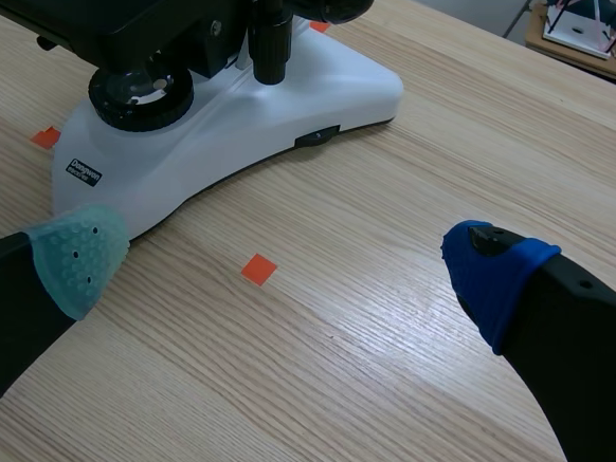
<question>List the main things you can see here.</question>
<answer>Microscope-like instrument, wooden table, orange-red squares, two gripper fingers</answer>
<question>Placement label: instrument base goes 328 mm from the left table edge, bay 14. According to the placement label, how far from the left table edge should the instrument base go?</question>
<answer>The label says it should go 328 mm from the left table edge.</answer>
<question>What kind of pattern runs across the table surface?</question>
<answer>Light wood grain with fine streaks</answer>
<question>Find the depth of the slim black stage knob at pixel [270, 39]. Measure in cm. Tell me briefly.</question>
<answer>Looks like 24.6 centimeters.</answer>
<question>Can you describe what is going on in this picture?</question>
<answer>Two dark gripper fingers reach in over a light wooden table, one with a pale teal tip and the other wrapped in blue. A black and white instrument that looks like a microscope stands at the upper left, with small orange-red squares on the table around it. Part of another surface with some items on it shows in the top right corner.</answer>
